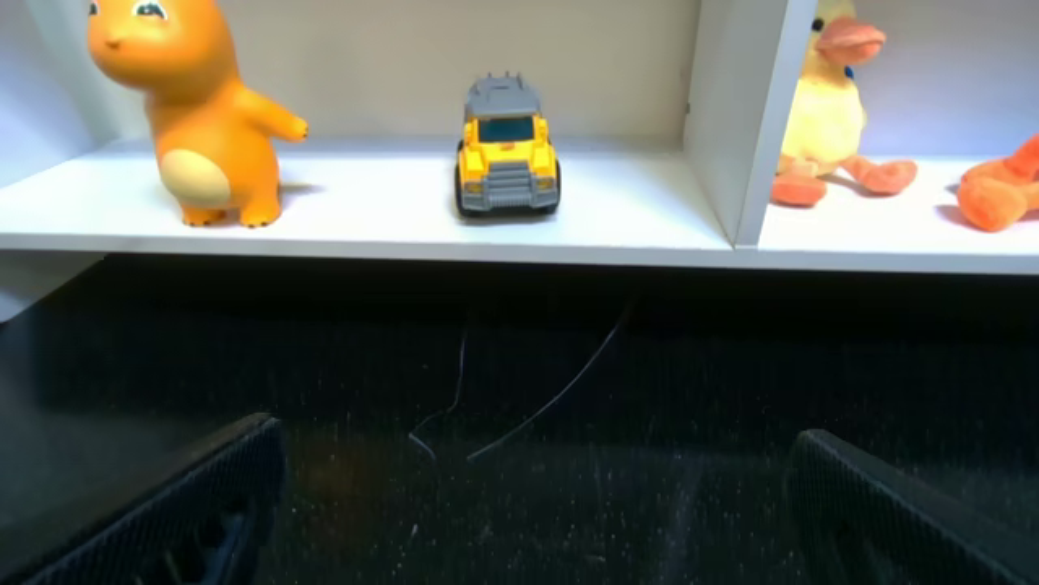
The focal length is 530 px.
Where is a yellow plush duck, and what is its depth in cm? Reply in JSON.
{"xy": [825, 112], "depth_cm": 32.3}
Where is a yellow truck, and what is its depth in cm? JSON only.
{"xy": [507, 150], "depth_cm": 30.0}
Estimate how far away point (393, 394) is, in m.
0.328
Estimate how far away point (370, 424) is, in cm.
30.7
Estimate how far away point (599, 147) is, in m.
0.432
